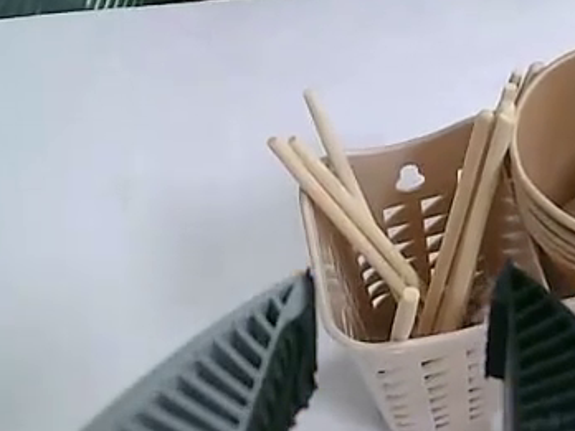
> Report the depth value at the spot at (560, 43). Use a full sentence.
Measured from the camera, the spot at (560, 43) is 44.9 centimeters away.
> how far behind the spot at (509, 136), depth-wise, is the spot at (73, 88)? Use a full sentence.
From the viewpoint, the spot at (73, 88) is farther than the spot at (509, 136) by approximately 30.1 centimeters.
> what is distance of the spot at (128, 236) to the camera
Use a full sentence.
Judging by eye, the spot at (128, 236) is 45.4 centimeters from the camera.
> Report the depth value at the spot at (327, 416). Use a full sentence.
The spot at (327, 416) appears at a camera distance of 37.6 centimeters.
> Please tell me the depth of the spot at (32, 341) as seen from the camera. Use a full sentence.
Relative to the camera, the spot at (32, 341) sits at a depth of 43.4 centimeters.
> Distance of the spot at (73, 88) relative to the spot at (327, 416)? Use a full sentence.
The Euclidean distance from the spot at (327, 416) to the spot at (73, 88) measures 28.9 centimeters.
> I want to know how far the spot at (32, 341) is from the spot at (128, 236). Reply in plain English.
Straight-line distance, the spot at (32, 341) to the spot at (128, 236): 7.5 centimeters.
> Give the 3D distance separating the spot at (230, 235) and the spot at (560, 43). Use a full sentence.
The estimated distance from the spot at (560, 43) to the spot at (230, 235) is 23.7 centimeters.
